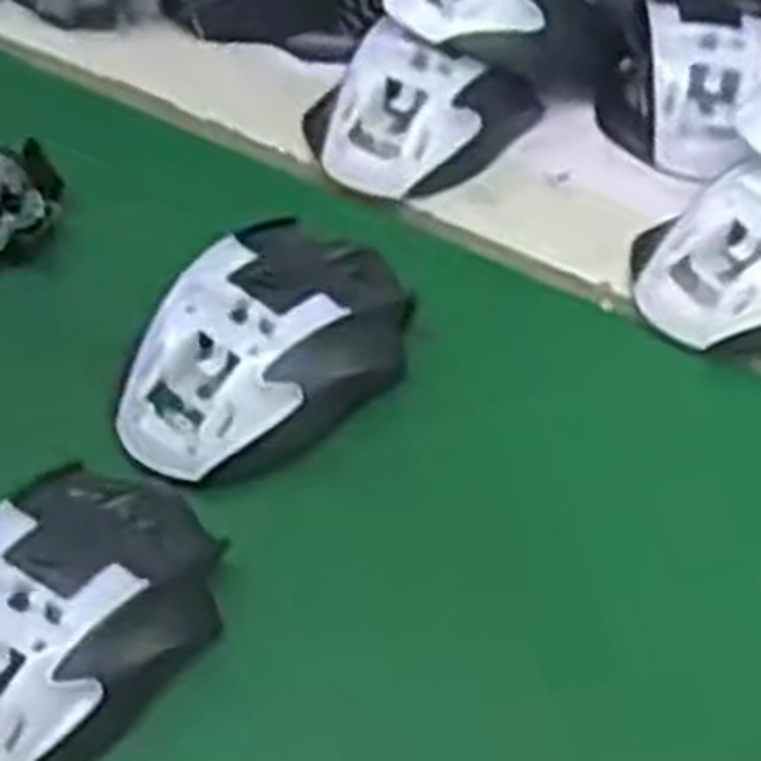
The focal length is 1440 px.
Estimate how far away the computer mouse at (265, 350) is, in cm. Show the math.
Edges: (122, 450), (382, 256)
Physical size ≈ 11.0 cm
Size in pixels = √((382 - 122)² + (450 - 256)²) = 324 px
Distance from the camera = focal length · physical size / size in pixels = 1440 · 11.0 / 324 = 48.9 cm
